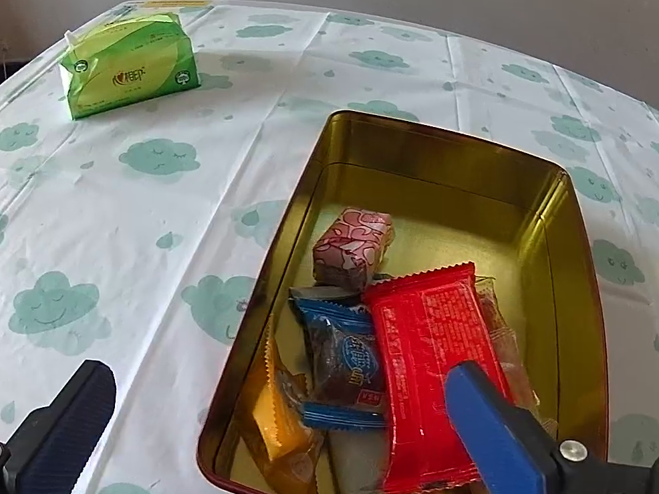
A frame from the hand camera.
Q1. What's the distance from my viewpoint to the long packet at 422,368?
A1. About 16.4 centimeters.

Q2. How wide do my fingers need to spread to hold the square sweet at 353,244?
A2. About 3.7 centimeters.

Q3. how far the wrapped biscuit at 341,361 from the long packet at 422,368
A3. About 3.5 centimeters.

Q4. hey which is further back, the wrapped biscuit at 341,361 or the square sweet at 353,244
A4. The square sweet.

